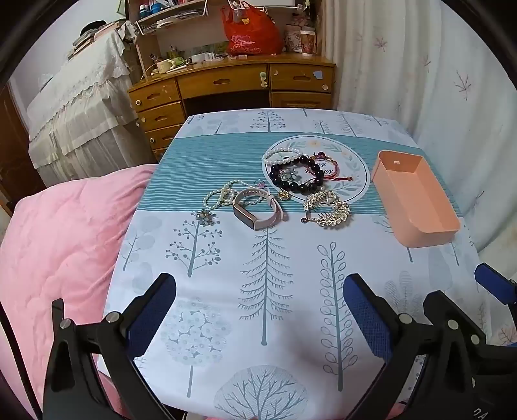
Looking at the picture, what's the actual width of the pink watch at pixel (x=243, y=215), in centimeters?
5.7 cm
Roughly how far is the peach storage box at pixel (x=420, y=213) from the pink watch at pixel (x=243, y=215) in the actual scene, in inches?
12.1 in
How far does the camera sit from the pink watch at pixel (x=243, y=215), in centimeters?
About 26.5 cm from the camera.
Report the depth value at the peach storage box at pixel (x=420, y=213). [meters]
Roughly 0.263 m.
